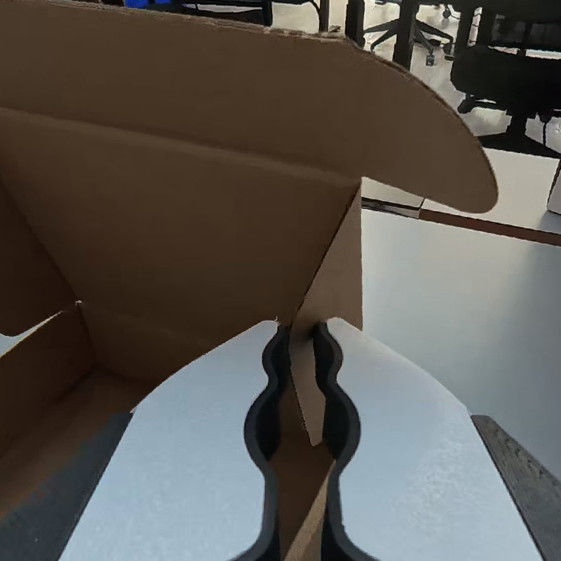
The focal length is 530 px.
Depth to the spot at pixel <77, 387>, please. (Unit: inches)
10.2 in.

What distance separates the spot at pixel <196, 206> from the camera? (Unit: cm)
16.8 cm.

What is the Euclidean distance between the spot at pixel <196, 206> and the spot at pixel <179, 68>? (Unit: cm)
4.6 cm.

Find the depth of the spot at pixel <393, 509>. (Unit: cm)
7.2 cm.

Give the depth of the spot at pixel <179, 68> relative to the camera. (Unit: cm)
13.0 cm.

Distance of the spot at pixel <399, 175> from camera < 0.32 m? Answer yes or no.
Yes.

